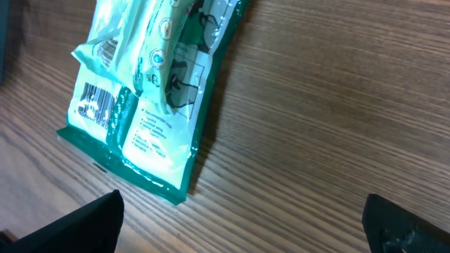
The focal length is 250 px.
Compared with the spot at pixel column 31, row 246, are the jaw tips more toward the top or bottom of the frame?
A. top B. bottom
A

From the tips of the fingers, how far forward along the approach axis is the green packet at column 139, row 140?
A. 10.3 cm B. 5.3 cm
A

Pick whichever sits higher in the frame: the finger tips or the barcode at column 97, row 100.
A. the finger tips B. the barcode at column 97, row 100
B

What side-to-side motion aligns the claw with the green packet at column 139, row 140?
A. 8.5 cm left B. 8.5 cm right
A

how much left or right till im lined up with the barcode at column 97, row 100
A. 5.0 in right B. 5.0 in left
B

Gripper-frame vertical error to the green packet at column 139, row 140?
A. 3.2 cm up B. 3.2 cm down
B

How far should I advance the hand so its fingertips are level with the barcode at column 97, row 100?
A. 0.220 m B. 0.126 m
B

